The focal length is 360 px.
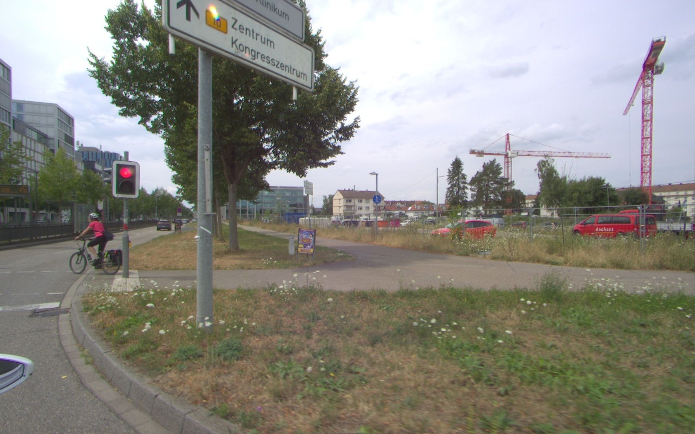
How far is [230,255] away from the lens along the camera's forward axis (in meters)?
15.4

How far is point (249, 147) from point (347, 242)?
11.7 meters

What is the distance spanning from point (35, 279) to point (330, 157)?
1010 cm

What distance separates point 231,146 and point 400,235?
35.9 feet

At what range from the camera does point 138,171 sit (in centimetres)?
1005

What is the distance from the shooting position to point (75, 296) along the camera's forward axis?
740cm

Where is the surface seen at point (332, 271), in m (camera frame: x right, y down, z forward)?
(-0.47, 1.45, 11.11)

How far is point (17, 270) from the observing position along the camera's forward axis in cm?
1130

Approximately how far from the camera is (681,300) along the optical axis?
6197 millimetres

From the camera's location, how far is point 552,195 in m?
64.1

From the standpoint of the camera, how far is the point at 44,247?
20.9 metres

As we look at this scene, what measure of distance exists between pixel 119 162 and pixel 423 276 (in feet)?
29.4

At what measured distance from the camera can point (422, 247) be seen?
1749 cm

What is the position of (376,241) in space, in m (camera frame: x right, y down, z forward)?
(1.79, 1.07, 22.55)

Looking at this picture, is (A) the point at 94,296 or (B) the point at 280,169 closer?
(A) the point at 94,296

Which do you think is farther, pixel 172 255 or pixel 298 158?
pixel 172 255

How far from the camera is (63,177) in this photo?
30.2 meters

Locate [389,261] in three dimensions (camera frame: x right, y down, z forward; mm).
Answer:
(1575, 1378, 13526)

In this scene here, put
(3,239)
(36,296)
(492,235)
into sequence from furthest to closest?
(3,239) > (492,235) > (36,296)

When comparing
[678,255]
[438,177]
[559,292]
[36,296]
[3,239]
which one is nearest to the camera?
[559,292]

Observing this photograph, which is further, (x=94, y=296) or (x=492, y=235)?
(x=492, y=235)

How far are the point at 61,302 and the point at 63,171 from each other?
29.5 m

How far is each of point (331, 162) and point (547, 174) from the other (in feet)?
194
